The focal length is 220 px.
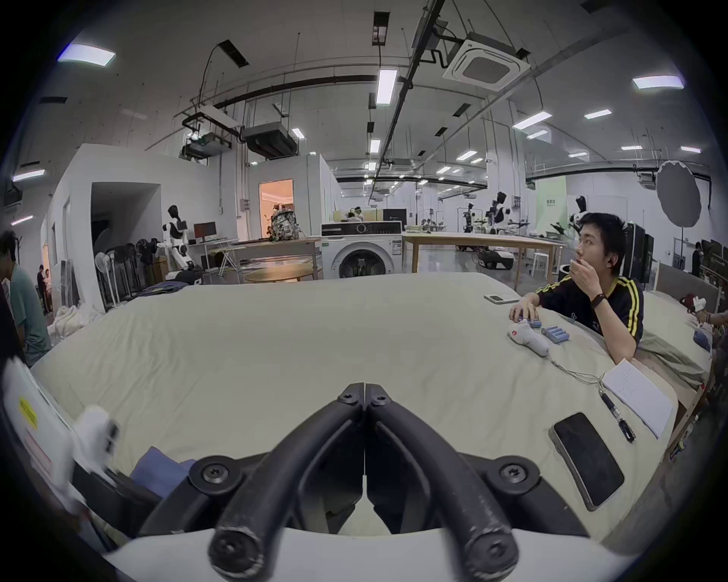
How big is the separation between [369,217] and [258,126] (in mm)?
4434

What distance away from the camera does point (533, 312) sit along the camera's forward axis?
1.630ft

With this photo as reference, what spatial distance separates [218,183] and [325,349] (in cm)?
681.5

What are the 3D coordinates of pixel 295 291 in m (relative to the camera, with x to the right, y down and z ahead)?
(-0.295, 0.003, 0.896)

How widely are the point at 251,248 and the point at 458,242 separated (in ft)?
5.424

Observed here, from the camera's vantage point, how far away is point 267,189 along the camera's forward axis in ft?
19.229

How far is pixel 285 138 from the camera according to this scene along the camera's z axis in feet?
14.689

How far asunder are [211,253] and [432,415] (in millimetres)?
5980

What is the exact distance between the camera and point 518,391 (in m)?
0.288

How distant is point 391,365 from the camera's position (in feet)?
1.349

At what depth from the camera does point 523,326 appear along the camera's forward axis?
43.5 cm

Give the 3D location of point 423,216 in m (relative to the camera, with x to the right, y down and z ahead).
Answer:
(2.051, -2.552, 6.935)

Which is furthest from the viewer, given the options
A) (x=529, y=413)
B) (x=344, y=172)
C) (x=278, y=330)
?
(x=344, y=172)

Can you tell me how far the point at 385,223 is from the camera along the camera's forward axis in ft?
4.879

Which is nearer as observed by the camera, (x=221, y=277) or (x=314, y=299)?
(x=314, y=299)

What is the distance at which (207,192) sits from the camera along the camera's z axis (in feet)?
15.161

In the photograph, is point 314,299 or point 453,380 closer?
point 453,380

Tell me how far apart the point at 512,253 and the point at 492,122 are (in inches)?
170.97

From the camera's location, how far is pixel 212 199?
4846mm

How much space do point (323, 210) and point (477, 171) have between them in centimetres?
569.6

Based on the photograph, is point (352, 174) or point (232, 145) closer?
point (232, 145)

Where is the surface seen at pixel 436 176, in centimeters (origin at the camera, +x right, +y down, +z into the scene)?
(257.9, -409.2, 667.6)

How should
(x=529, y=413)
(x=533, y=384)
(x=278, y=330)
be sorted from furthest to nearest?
(x=278, y=330)
(x=533, y=384)
(x=529, y=413)
